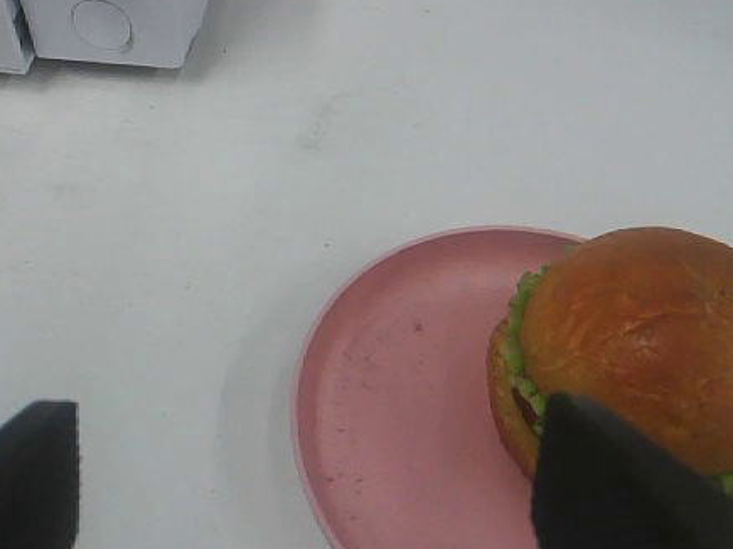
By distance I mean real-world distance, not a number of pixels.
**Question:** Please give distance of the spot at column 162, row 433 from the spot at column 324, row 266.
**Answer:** 125 mm

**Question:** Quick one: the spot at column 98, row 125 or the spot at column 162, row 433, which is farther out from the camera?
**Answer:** The spot at column 98, row 125

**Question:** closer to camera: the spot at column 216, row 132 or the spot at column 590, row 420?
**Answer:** The spot at column 590, row 420

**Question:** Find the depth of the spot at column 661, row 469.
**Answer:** 98 mm

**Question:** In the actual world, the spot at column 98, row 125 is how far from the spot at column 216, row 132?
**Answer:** 73 mm

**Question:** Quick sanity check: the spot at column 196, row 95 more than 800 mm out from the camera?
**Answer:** No

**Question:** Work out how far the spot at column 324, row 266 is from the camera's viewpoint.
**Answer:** 454 mm

